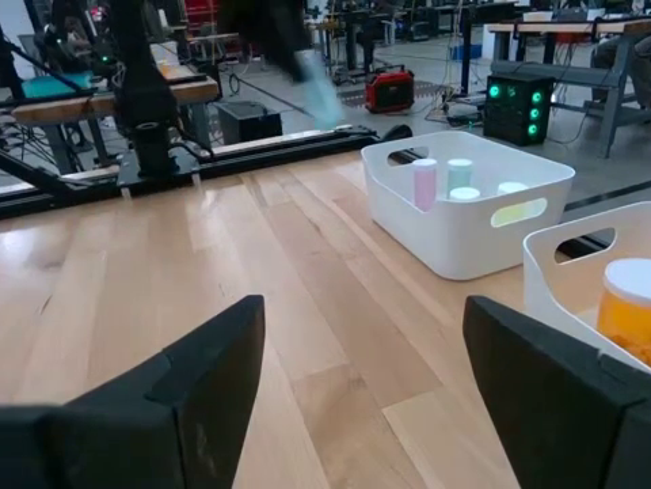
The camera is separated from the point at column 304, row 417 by 280 mm.
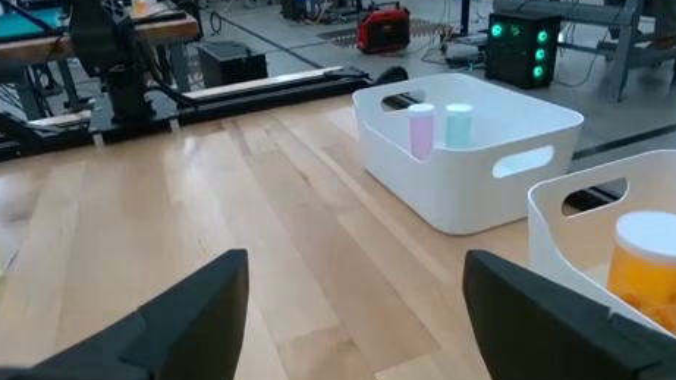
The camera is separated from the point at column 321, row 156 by 574 mm.
